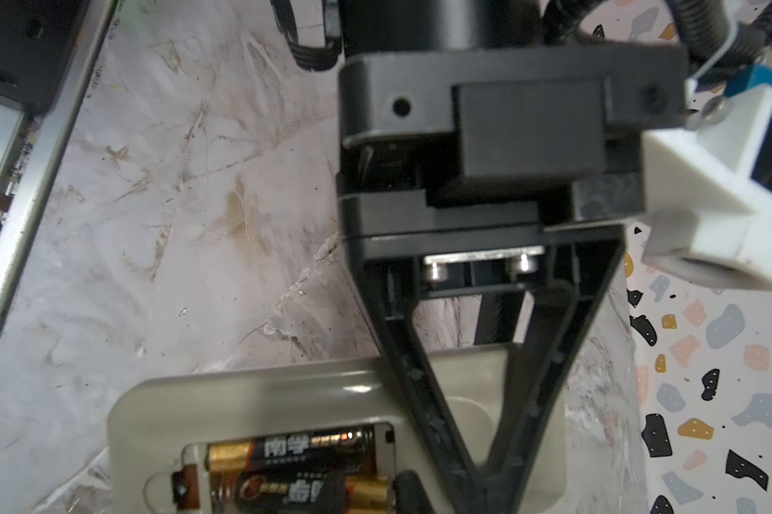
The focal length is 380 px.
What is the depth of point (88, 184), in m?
0.224
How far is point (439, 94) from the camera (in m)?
0.064
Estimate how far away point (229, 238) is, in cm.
26.4
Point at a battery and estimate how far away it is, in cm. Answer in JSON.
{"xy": [326, 450], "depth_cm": 10.5}
